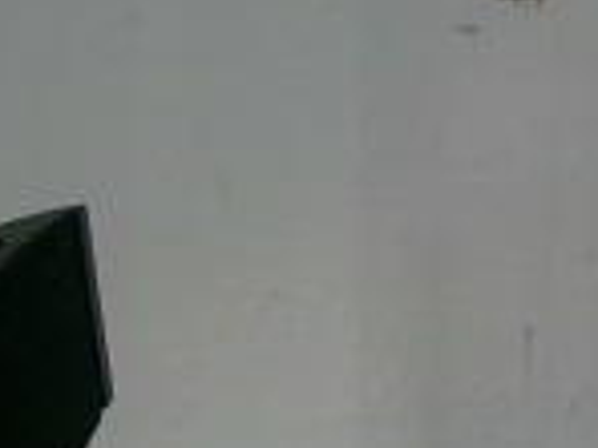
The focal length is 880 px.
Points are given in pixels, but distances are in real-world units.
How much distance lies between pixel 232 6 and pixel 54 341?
5.89 inches

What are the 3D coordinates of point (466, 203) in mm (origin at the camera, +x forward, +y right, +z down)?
(230, 45, -5)

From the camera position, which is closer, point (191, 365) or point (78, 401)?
point (78, 401)

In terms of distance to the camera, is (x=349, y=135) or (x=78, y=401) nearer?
(x=78, y=401)

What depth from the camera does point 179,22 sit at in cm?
22.8

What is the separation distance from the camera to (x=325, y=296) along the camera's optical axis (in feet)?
0.781

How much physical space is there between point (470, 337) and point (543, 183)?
4.6cm

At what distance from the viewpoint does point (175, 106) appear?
9.15 inches

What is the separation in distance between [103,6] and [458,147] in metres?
0.098

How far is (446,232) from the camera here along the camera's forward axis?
232 millimetres

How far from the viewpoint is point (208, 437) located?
0.248m

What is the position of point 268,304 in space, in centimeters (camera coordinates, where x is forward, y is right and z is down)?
(24.0, -0.7, 2.1)

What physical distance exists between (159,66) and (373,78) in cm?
5.5

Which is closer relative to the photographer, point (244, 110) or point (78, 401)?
point (78, 401)

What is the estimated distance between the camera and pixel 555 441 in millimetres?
240

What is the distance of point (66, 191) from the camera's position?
239mm

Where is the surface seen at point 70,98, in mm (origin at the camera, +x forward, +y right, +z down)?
(234, -57, -32)

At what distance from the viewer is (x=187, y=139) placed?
23.4 centimetres

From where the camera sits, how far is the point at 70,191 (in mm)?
239

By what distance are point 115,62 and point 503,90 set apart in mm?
100
